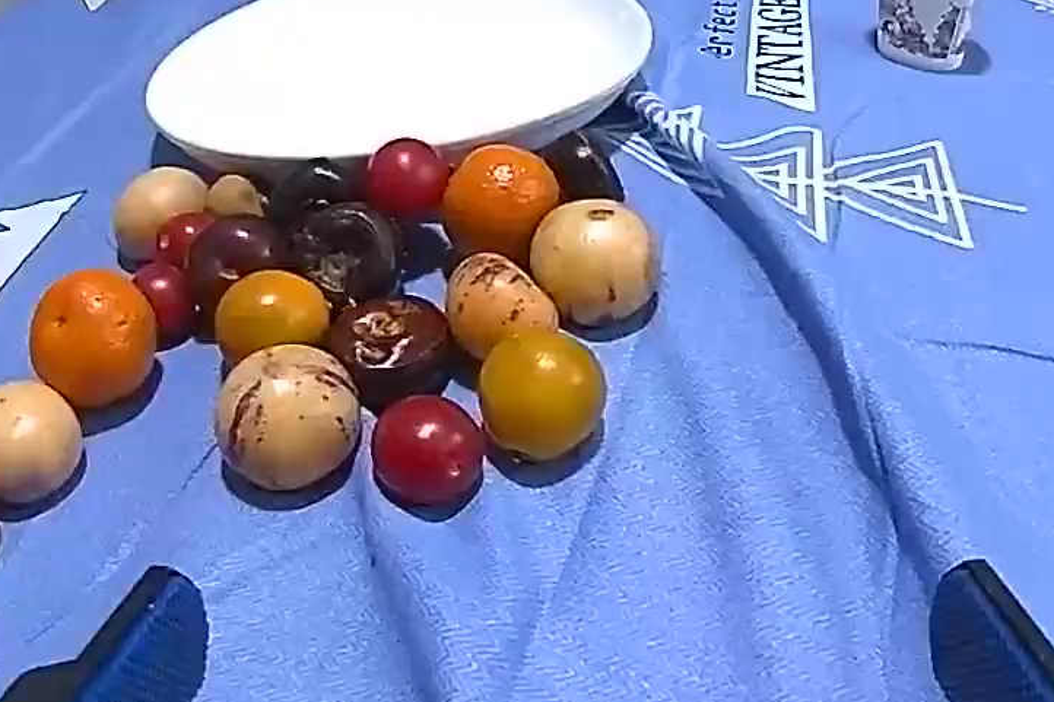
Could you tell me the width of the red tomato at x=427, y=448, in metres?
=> Approx. 0.032 m.
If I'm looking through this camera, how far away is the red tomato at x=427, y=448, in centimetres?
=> Approx. 24.2 cm.
